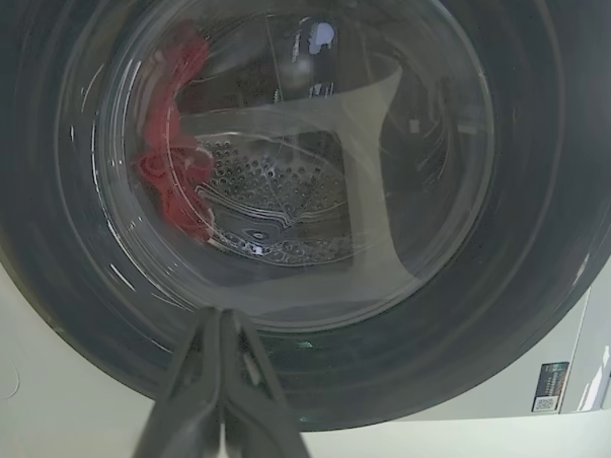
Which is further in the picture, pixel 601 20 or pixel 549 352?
pixel 549 352

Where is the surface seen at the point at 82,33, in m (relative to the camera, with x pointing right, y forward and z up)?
(-0.167, 0.359, 0.148)

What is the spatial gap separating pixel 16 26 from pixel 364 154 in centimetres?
29.2

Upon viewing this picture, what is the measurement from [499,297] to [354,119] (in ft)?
0.609

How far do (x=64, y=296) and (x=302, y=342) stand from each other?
222mm

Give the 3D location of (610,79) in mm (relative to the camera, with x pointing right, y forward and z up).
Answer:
(189, 353, 93)

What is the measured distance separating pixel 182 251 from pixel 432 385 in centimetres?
25.2

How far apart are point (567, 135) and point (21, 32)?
1.272ft

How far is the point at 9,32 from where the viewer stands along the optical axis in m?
0.330

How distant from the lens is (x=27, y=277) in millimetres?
397

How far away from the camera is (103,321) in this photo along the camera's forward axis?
41.8cm

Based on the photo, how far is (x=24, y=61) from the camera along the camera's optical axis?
0.343 meters

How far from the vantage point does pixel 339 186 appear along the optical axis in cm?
47.0

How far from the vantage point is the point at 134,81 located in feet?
1.263

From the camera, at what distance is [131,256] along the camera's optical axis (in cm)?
43.8

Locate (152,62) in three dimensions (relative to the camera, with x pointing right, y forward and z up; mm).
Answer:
(-121, 387, 132)

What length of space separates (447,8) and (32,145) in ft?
1.062

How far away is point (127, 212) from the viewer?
0.432 meters

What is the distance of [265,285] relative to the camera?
0.491 meters
